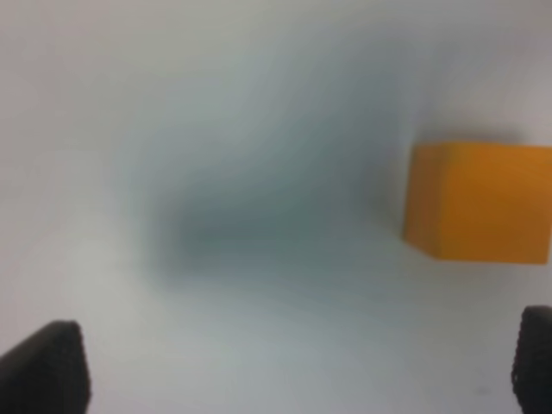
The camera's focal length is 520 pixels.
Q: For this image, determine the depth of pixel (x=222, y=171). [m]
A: 0.21
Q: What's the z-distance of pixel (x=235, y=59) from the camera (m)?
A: 0.21
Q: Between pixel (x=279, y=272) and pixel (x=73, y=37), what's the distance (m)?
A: 0.12
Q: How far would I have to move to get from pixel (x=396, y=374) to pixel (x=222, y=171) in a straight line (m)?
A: 0.11
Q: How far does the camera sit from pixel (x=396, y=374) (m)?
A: 0.22
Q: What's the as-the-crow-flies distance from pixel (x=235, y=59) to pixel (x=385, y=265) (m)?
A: 0.10
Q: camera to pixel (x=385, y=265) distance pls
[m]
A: 0.21
